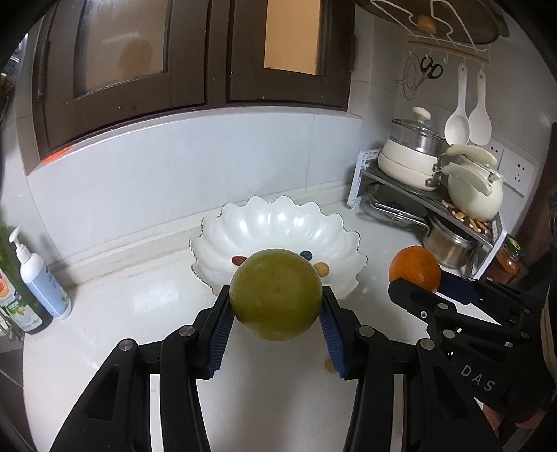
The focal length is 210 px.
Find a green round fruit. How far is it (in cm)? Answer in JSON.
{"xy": [275, 288], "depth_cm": 8.8}
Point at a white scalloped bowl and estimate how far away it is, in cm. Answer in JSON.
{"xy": [252, 228], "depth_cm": 43.7}
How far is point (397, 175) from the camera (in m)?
0.42
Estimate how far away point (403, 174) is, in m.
0.41
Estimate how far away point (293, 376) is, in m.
0.23
